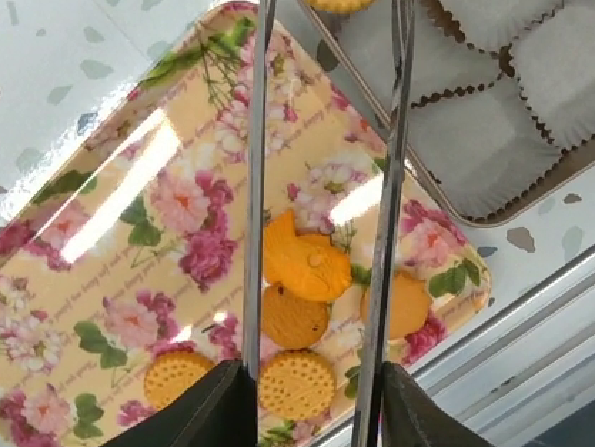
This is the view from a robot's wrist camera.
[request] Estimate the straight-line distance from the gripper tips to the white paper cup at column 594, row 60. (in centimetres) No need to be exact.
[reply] 23 centimetres
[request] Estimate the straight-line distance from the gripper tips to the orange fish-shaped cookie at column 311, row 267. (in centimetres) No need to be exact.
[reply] 16 centimetres
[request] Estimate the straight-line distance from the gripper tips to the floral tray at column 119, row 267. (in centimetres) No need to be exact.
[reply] 21 centimetres
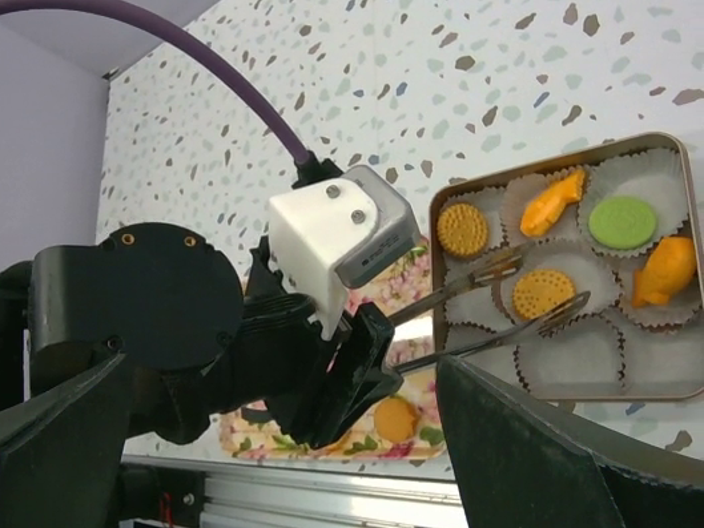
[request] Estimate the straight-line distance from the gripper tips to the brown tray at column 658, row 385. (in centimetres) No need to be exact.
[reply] 34 centimetres
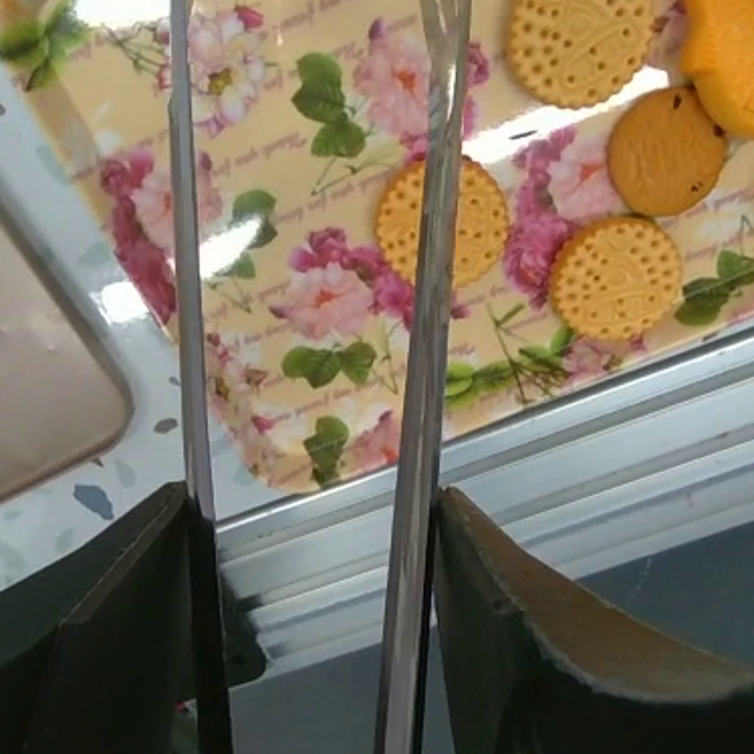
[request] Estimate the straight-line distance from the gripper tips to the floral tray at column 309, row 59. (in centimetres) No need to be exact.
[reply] 17 centimetres
